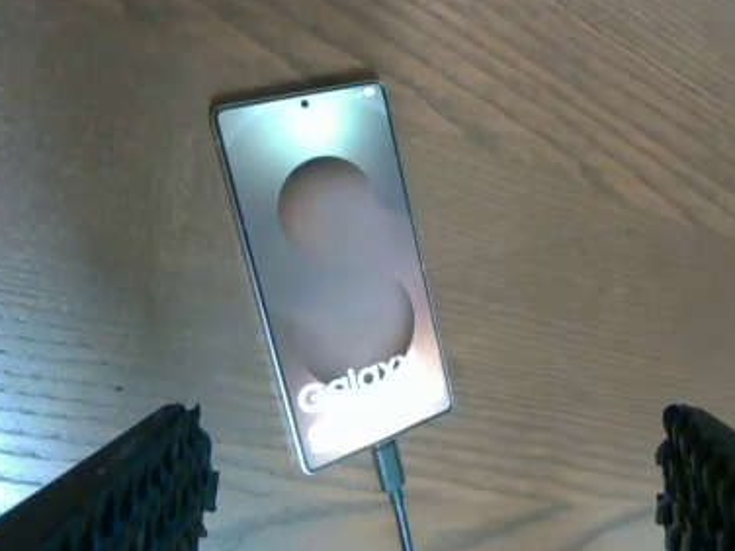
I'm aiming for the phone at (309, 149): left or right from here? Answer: left
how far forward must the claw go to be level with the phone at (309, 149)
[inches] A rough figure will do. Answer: 7 in
